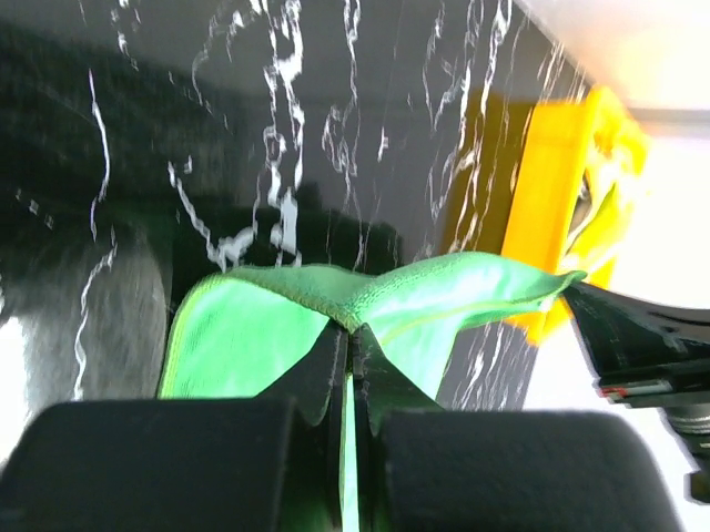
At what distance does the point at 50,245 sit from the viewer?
5.63 inches

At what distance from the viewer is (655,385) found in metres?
0.310

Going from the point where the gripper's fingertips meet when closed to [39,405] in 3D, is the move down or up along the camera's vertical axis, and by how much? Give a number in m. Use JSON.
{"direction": "down", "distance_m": 0.029}

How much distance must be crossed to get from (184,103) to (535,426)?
0.562 feet

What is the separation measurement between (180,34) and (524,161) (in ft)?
1.198

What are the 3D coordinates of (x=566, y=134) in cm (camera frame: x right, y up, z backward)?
(19.4, 12.6, -39.7)

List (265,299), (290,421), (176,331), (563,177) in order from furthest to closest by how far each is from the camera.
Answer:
(563,177), (265,299), (176,331), (290,421)

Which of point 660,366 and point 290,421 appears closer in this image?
point 290,421

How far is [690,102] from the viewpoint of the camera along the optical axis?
562 mm

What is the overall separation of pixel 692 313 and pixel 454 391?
0.745 feet

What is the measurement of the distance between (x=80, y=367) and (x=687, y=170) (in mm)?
780

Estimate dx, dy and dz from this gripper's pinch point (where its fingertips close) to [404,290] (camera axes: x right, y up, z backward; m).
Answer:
(0.022, 0.010, -0.037)

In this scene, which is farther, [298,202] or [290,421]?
[298,202]

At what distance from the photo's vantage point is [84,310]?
157 mm

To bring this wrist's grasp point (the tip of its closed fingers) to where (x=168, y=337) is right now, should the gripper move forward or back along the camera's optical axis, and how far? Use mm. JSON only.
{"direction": "forward", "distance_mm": 36}

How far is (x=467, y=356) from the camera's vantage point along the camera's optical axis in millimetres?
470

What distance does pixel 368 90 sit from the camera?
0.787 feet

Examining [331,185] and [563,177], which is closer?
[331,185]

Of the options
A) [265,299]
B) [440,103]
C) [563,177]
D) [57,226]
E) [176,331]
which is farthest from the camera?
[563,177]

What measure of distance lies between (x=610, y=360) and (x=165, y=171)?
13.46 inches

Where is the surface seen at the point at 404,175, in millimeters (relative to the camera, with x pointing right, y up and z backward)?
(32, 63, -288)

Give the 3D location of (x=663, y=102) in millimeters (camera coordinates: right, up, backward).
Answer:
(420, 229, -584)

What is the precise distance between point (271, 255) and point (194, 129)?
71 millimetres

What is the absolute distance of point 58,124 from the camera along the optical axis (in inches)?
5.35

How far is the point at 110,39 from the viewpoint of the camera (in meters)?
0.140

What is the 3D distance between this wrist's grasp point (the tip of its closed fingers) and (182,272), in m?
0.082

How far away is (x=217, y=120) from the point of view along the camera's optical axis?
17.7 centimetres
